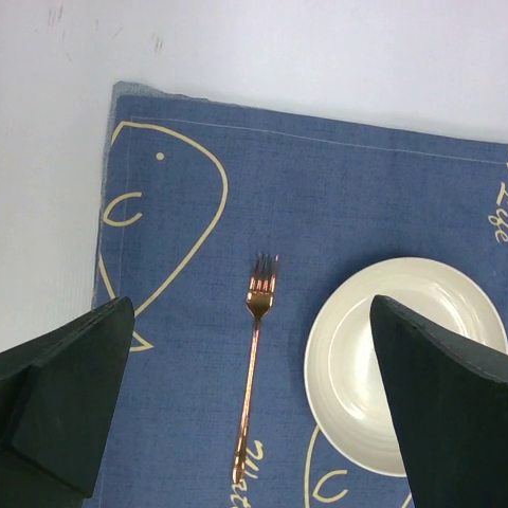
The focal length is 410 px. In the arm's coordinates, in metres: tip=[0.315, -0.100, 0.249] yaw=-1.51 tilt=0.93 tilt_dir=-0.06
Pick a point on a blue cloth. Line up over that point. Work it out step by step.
Blue cloth: pixel (348, 191)
Spot straight below the gripper: (215, 289)
Offset right in the image ≈ 0.126 m
Offset up in the image ≈ 0.092 m
Image right, in the arm's axes = (cos(yaw), sin(yaw)) = (cos(-1.51), sin(-1.51)) = (0.061, -0.998)
Image up, in the arm's axes = (-sin(yaw), cos(yaw)) = (0.998, 0.061)
Move = offset right × image right + offset up × image up = 0.126 × (0.061, -0.998) + 0.092 × (0.998, 0.061) = (0.100, -0.120) m
Goal = tip + move = (0.315, -0.100) + (0.100, -0.120) = (0.415, -0.220) m
Length of the move = √(0.100² + (-0.120)²) = 0.156 m
Lined up before the move (within 0.02 m)? 0.156 ≥ 0.02, so no
